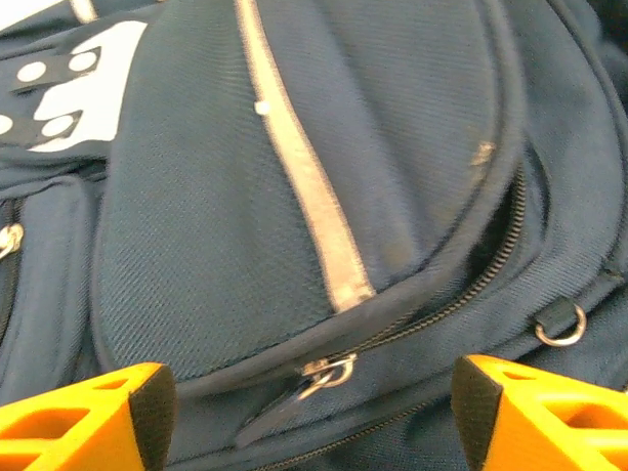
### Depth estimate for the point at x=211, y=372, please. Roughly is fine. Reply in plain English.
11 centimetres or so.

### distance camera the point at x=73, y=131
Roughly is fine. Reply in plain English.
The point at x=73, y=131 sits about 20 centimetres away.

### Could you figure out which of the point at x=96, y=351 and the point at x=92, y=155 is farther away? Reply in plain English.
That would be the point at x=92, y=155.

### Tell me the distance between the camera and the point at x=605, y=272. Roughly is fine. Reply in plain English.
Around 11 centimetres.

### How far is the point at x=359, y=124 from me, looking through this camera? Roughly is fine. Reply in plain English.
The depth is 10 centimetres.

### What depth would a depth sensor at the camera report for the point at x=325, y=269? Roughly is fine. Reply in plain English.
Roughly 10 centimetres from the viewpoint.

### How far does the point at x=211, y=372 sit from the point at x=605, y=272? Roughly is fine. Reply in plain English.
Close to 11 centimetres.

